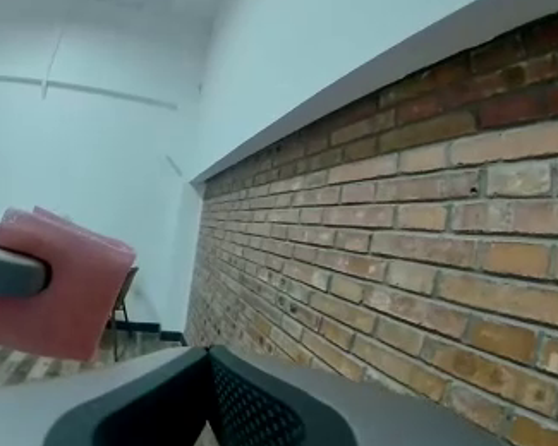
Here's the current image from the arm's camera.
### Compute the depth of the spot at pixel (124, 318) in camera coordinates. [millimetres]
Approximately 1942 mm

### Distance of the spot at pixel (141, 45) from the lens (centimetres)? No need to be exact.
Approximately 200 cm

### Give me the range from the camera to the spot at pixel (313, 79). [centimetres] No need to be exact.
Approximately 65 cm

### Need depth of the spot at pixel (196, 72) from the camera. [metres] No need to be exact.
Approximately 2.27 m

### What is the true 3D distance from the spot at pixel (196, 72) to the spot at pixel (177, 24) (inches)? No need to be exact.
Approximately 24 in

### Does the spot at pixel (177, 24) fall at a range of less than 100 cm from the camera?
No

